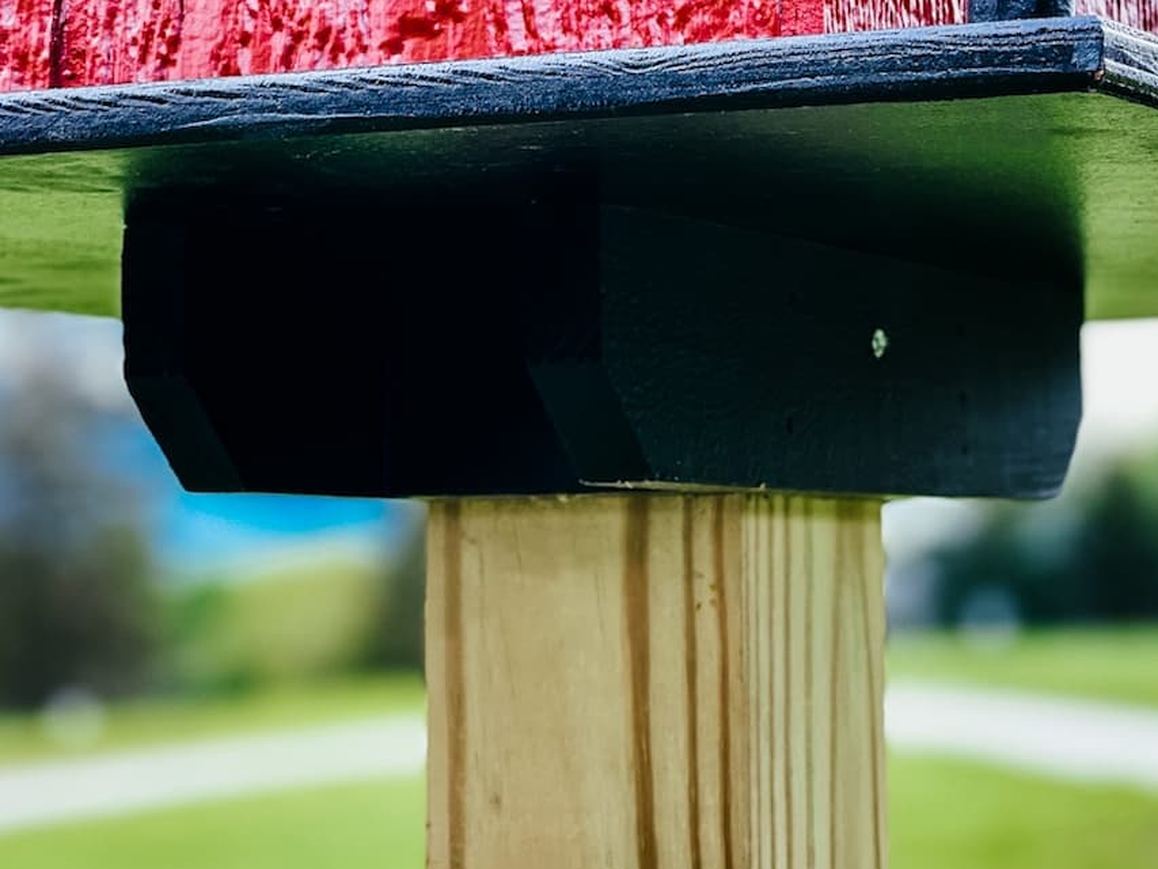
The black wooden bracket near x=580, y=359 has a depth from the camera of 97.4cm.
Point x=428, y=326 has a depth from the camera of 104.5cm.
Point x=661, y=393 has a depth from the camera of 99.5cm.
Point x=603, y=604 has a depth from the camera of 108.0cm.
